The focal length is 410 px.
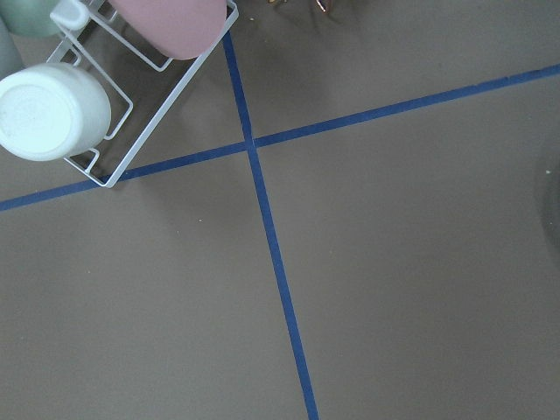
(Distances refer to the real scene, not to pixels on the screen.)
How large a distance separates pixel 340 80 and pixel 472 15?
0.15 meters

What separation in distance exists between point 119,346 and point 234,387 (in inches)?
4.94

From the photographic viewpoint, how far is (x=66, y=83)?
0.880 feet

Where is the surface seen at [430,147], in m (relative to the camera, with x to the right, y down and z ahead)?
(0.150, -0.065, 0.409)

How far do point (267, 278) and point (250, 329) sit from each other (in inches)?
2.12

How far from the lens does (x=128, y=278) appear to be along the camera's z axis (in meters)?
0.42

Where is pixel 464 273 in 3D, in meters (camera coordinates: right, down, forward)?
(0.182, 0.060, 0.403)

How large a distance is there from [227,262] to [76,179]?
0.595 feet

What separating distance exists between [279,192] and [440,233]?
166 mm

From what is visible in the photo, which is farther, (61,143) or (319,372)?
(319,372)

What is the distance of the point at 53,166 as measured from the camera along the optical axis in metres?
0.43

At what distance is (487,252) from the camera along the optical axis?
402mm

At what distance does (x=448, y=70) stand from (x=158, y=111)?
0.974 feet

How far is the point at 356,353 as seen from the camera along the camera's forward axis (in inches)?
15.96

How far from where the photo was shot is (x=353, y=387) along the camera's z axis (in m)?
0.40

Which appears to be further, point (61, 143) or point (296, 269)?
point (296, 269)

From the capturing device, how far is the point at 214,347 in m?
0.41

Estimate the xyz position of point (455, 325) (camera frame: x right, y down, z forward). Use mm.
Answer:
(173, 111, 401)

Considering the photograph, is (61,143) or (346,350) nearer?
(61,143)

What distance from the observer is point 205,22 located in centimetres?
33.8

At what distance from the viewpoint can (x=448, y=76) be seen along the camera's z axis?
410 millimetres
